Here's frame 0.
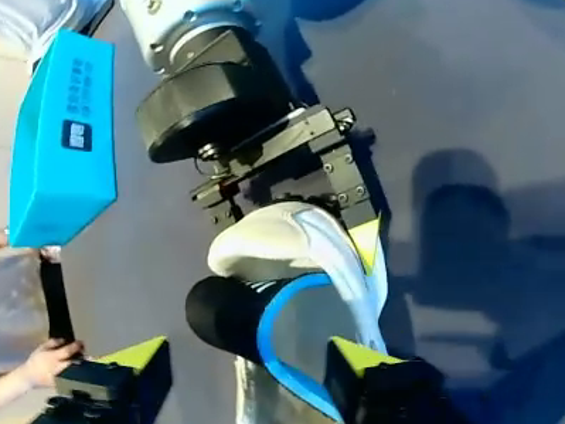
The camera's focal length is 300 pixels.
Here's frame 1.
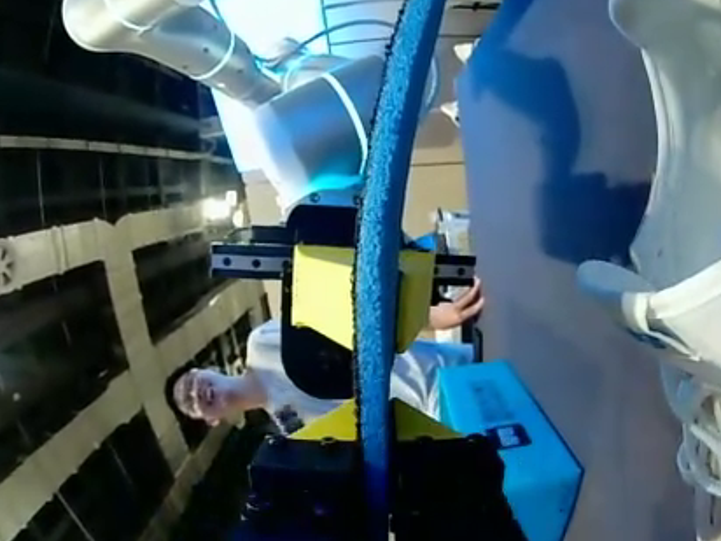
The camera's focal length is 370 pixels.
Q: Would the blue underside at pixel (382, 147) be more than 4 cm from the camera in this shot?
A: Yes
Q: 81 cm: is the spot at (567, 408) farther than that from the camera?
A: No
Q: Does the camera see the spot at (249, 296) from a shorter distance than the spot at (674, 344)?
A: No
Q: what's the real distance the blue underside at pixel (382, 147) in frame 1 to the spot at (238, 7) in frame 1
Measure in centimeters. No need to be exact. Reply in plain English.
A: My estimate is 185 cm.
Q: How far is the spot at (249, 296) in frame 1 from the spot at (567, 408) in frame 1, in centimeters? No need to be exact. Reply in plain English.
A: That's roughly 646 cm.
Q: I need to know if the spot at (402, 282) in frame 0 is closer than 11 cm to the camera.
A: No
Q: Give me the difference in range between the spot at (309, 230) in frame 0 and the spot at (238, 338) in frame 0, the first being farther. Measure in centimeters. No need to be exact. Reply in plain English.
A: My estimate is 4 cm.
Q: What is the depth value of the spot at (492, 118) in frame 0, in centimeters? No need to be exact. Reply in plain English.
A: Roughly 18 cm from the viewpoint.
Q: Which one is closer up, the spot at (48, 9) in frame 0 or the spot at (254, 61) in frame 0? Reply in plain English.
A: The spot at (254, 61) in frame 0, I think.
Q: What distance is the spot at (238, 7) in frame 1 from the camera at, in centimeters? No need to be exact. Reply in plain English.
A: Depth: 135 cm.
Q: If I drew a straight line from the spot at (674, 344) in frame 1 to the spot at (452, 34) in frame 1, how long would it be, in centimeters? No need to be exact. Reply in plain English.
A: Estimated: 223 cm.
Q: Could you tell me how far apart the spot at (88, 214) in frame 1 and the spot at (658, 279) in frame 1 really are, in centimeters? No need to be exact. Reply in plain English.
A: Close to 462 cm.
